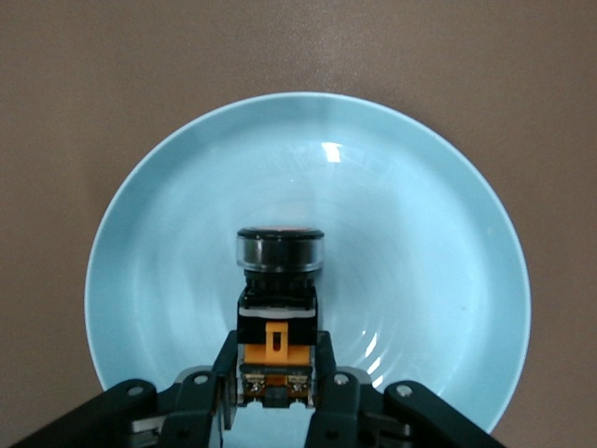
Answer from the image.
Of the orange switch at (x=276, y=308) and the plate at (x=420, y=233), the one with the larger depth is the plate.
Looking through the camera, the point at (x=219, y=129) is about 147 millimetres away.
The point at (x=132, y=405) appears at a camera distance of 103 millimetres.
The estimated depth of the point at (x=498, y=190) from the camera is 159 millimetres.
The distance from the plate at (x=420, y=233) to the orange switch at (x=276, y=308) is 71 millimetres.
